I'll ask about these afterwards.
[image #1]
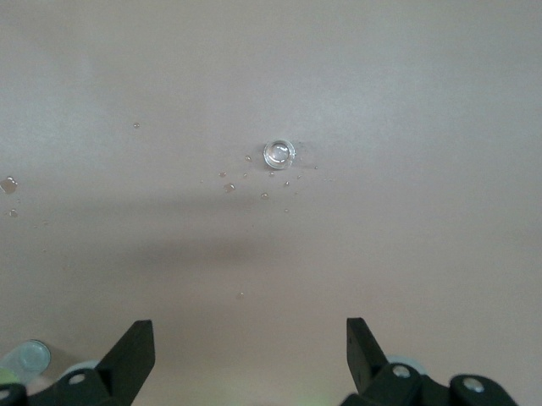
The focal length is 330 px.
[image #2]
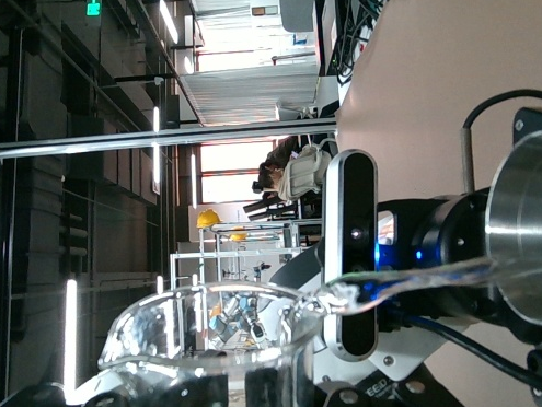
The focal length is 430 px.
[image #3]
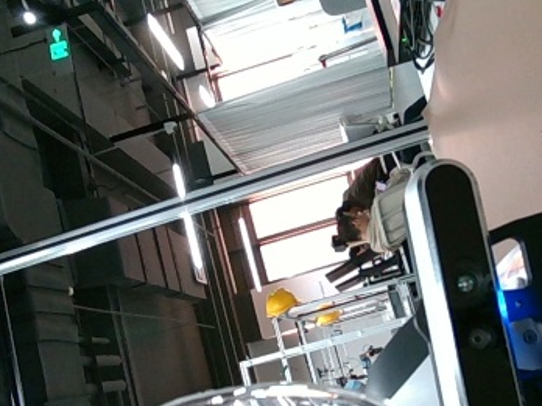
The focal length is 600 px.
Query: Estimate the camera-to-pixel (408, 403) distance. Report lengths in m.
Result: 0.227 metres
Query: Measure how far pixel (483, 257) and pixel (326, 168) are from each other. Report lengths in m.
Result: 1.188 metres
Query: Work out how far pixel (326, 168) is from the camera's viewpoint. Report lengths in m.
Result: 1.361 metres
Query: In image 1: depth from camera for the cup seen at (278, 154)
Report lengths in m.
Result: 0.603 metres
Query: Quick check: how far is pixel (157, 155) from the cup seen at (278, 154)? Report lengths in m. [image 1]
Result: 0.223 metres
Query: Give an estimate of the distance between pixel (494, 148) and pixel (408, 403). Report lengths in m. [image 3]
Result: 0.682 metres
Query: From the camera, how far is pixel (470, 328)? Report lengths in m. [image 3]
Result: 0.173 metres
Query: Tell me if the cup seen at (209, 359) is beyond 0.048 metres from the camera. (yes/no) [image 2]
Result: yes
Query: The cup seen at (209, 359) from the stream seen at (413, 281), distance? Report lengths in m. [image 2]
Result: 0.103 metres
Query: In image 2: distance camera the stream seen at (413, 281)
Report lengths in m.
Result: 0.175 metres
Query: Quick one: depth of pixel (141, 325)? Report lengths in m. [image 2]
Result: 0.128 metres
